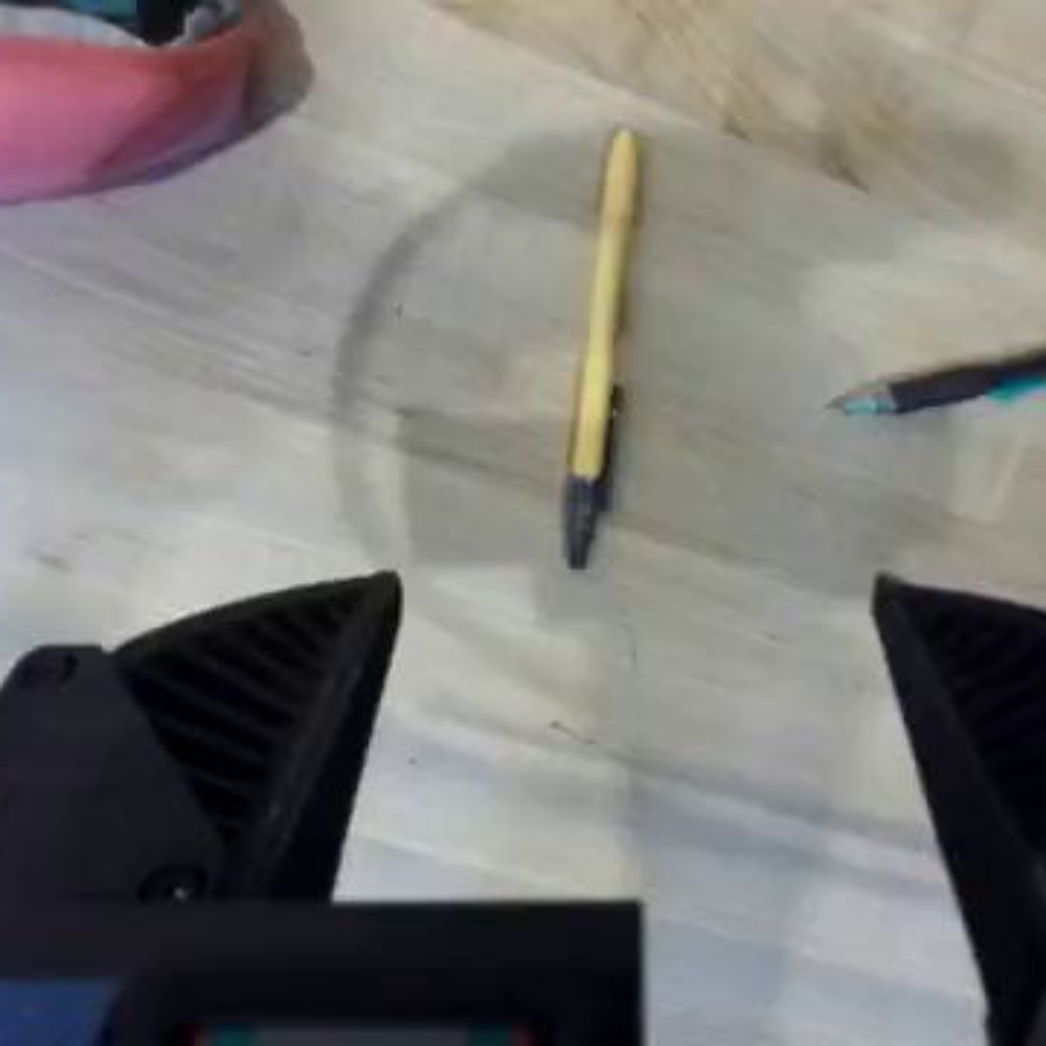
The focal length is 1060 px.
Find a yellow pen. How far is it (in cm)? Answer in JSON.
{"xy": [597, 396], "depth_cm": 35.7}
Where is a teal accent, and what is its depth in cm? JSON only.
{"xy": [1024, 387], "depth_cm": 37.2}
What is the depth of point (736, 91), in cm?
34.4
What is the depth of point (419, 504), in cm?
37.0
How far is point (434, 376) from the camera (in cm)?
35.9
